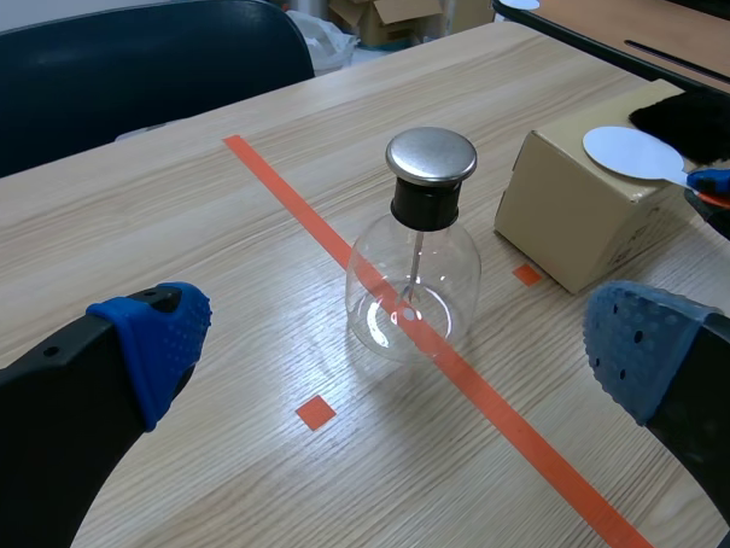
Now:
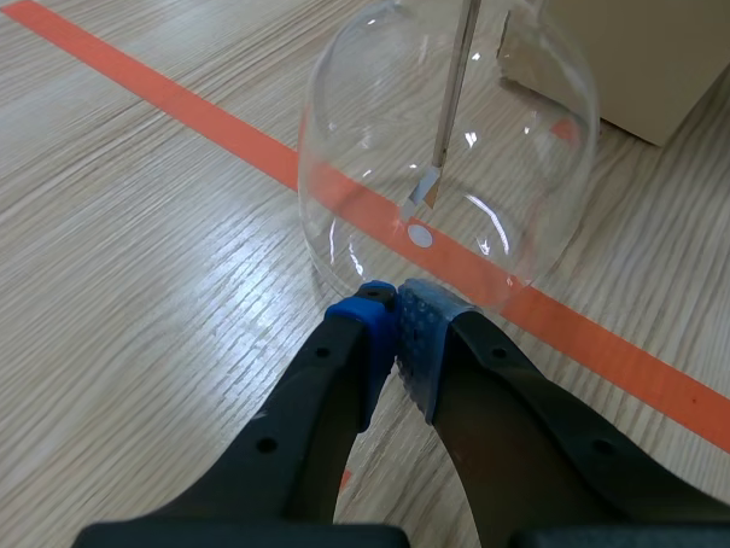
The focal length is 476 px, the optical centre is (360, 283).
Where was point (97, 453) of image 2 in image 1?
[230, 376]
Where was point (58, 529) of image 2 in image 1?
[210, 400]
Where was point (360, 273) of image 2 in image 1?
[370, 327]
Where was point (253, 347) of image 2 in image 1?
[309, 349]
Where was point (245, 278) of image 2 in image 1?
[314, 315]
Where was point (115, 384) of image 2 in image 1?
[244, 349]
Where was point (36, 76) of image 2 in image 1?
[235, 184]
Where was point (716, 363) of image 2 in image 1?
[542, 417]
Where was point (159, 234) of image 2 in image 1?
[278, 284]
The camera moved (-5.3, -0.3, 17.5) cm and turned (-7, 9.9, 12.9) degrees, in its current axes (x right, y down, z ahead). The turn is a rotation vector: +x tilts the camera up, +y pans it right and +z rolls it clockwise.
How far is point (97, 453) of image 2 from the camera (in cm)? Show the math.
Same point in image 1: (230, 376)
Lens distortion: small
Without the rotation = (230, 376) rotated by (7, -9.9, -12.9) degrees = (160, 358)
Disparity in y = 358 - 453 = -95 px
Pixels from centre = 358 - 283 = 75 px
Depth = (focal length * move down - pixels from centre * move ahead) / disparity = (476 * (-0.3) - 75 * 17.5) / (-95) = (-142.8 - 1312.5) / (-95) = -1455.3 / (-95) = 15.3 cm
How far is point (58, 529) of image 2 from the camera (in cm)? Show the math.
Same point in image 1: (210, 400)
Lens distortion: small
Without the rotation = (210, 400) rotated by (7, -9.9, -12.9) degrees = (145, 387)
Disparity in y = 387 - 529 = -142 px
Pixels from centre = 387 - 283 = 104 px
Depth = (focal length * move down - pixels from centre * move ahead) / disparity = (476 * (-0.3) - 104 * 17.5) / (-142) = (-142.8 - 1820) / (-142) = -1962.8 / (-142) = 13.8 cm
